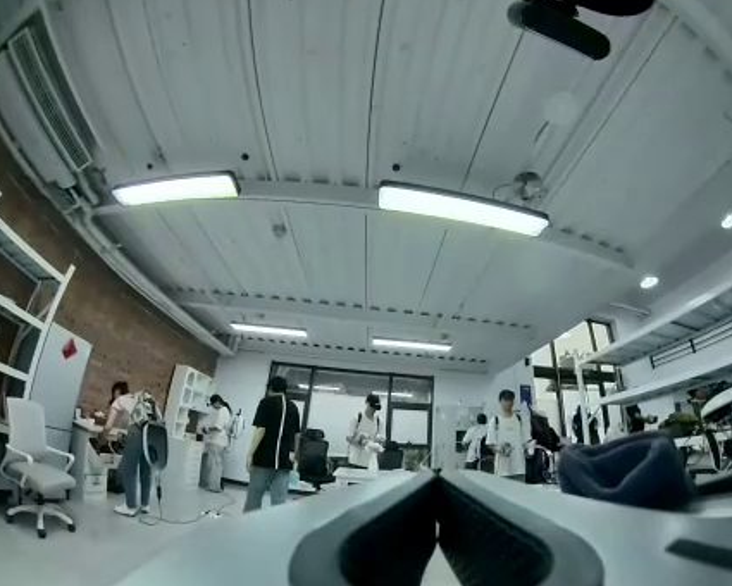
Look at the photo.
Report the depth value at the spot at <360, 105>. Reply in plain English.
The spot at <360, 105> sits 60.5 in from the camera.
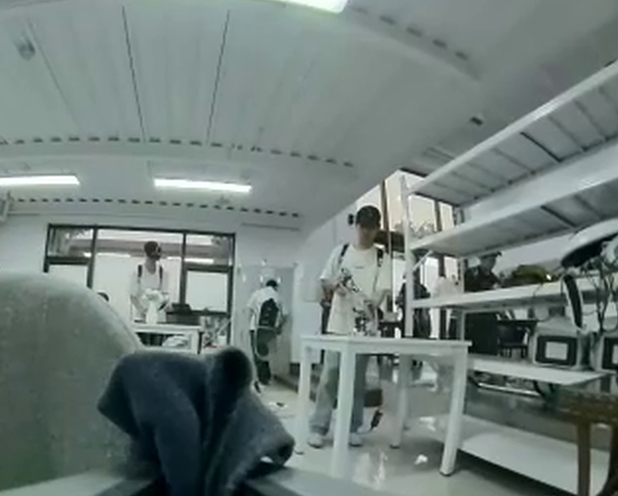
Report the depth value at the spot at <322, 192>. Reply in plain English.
The spot at <322, 192> sits 185.7 in from the camera.
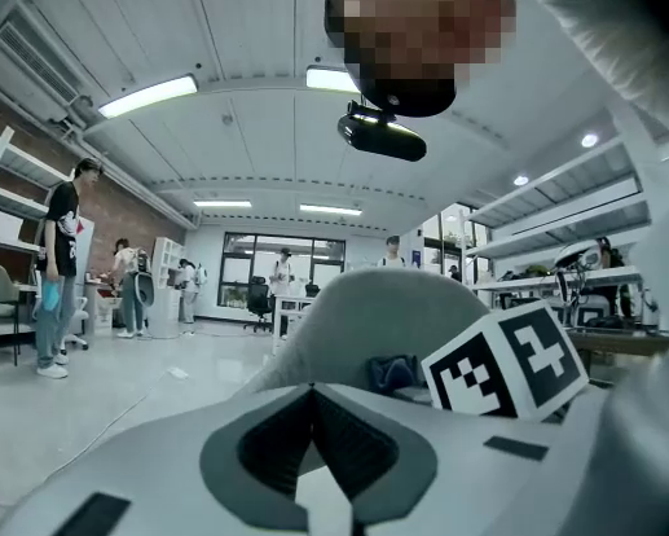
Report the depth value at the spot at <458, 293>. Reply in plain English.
The spot at <458, 293> sits 11.7 in from the camera.
